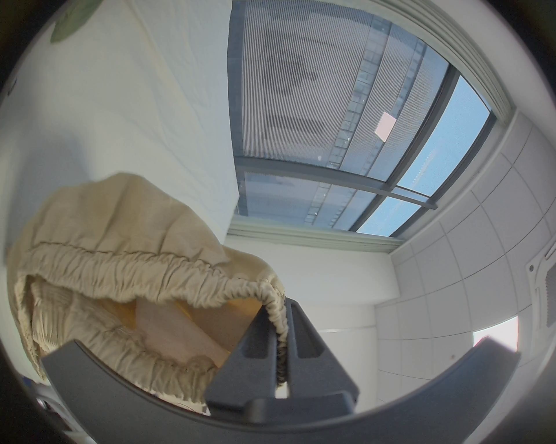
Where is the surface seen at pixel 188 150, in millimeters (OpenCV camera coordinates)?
(-374, -300, 537)

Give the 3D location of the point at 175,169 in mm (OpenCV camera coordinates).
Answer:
(-384, -199, 479)

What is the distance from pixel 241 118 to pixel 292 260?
1757 millimetres

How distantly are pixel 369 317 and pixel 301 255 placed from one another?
5.809ft

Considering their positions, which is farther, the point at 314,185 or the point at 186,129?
the point at 314,185

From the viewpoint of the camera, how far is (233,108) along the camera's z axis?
3.232ft

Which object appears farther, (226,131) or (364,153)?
(364,153)

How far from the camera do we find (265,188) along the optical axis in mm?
1557

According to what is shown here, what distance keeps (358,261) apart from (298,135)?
1956mm

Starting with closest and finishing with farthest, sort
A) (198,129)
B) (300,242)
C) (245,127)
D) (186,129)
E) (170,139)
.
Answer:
(170,139)
(186,129)
(198,129)
(245,127)
(300,242)

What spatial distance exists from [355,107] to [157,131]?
1255 millimetres

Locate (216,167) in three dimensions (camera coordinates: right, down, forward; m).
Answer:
(-0.378, -0.344, 0.868)

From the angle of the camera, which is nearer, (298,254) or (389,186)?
(389,186)

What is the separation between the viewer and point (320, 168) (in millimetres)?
1366

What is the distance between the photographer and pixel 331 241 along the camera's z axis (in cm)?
197.6

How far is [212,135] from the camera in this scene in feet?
2.365

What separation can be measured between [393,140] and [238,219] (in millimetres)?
1828

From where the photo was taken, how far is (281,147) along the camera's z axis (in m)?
1.259

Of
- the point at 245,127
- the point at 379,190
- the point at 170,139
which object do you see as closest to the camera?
the point at 170,139

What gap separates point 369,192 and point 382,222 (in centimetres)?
66.6

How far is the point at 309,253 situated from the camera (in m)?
2.101

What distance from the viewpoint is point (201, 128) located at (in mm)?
590

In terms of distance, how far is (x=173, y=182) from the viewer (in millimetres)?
485
